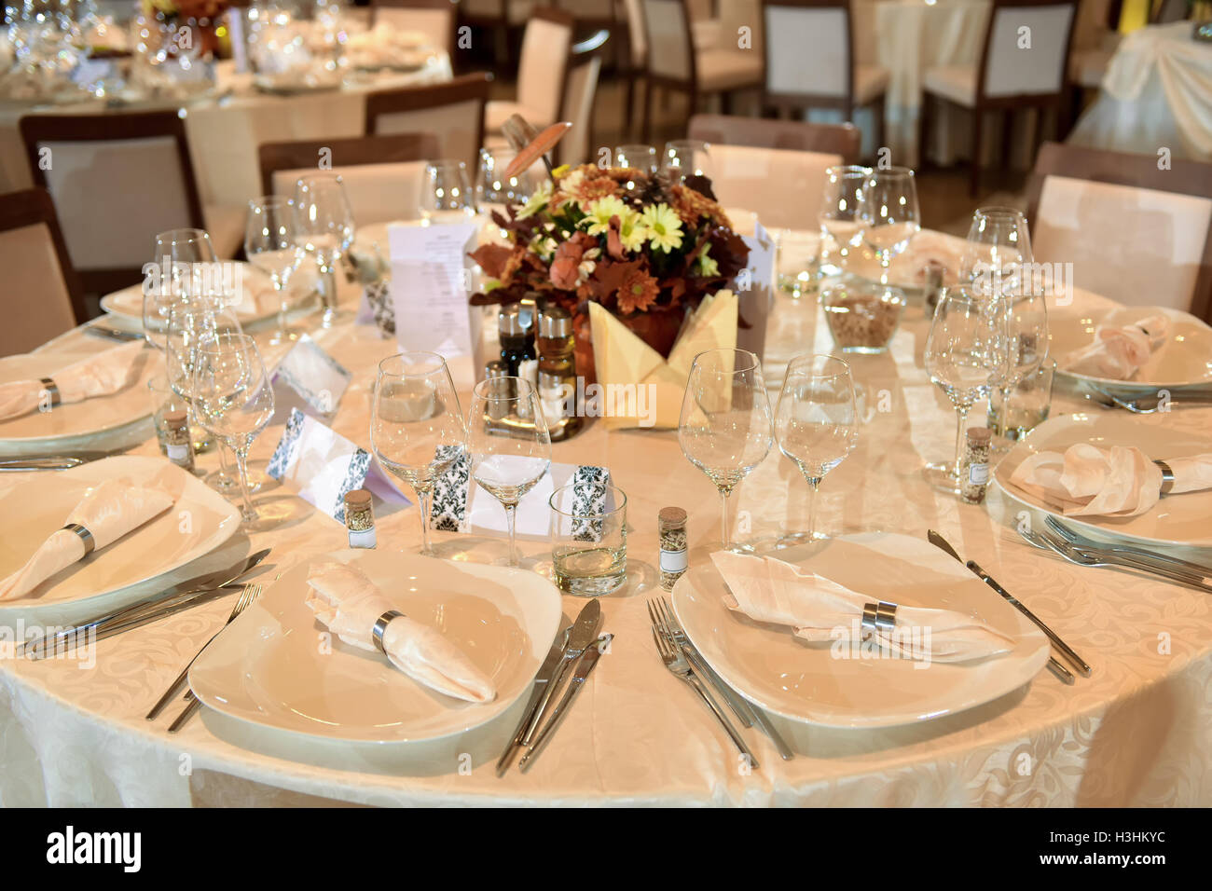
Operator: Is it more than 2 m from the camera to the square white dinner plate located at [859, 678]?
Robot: no
